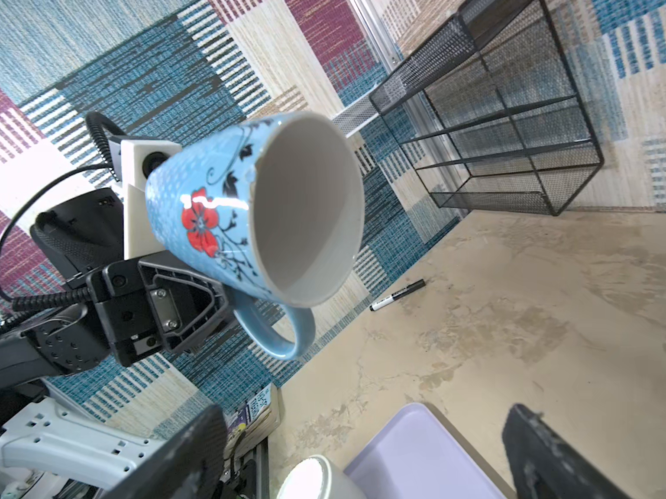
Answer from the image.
Q1. The lilac tray near (415, 473) remains still. In the picture, must the mug near (245, 211) travel down or up to get to it?
(a) down (b) up
A1. (a) down

Q2. When the lilac tray near (415, 473) is moved over to the mug near (245, 211), does it end up farther from the camera or closer to it?
(a) closer (b) farther
A2. (a) closer

Q3. is the robot hand on the right or left of the lilac tray near (415, 473) in this shot?
(a) right (b) left
A3. (b) left

Q4. Seen in the photo, is the mug near (245, 211) positioned left or right of the lilac tray near (415, 473)?
(a) right (b) left
A4. (b) left

